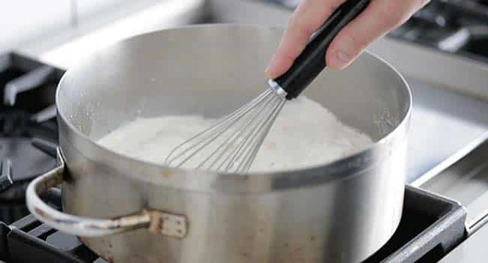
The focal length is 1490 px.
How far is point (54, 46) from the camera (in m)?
1.50
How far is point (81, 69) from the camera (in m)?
1.12
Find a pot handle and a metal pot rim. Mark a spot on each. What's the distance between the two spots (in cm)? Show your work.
Pot handle: pixel (91, 223), depth ≈ 97.4 cm
Metal pot rim: pixel (284, 177), depth ≈ 98.3 cm
Gap across the image ≈ 13.0 cm
Depth gap = 98.3 − 97.4 = 0.9 cm
Distance = √(gap across the image² + depth gap²) = √(13.0² + 0.9²) = 13.0 cm
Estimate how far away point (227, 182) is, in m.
0.98
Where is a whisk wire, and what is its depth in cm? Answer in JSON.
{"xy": [232, 139], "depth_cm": 115.2}
